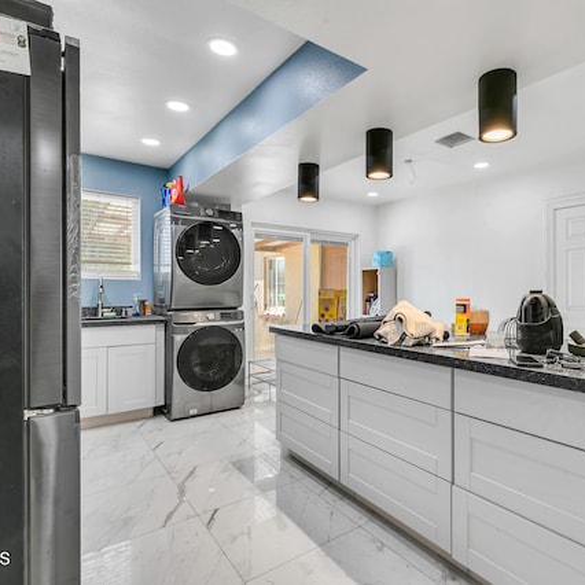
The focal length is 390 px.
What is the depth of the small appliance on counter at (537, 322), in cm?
176.3
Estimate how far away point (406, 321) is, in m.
2.061
